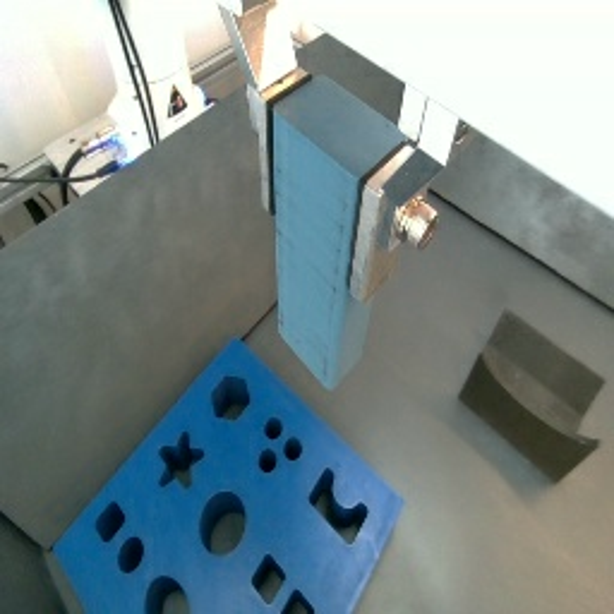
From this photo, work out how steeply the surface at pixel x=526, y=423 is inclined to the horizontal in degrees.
88
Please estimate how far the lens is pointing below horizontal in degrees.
51
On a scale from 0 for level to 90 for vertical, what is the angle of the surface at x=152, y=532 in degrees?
1
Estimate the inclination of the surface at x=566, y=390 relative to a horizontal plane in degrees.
40
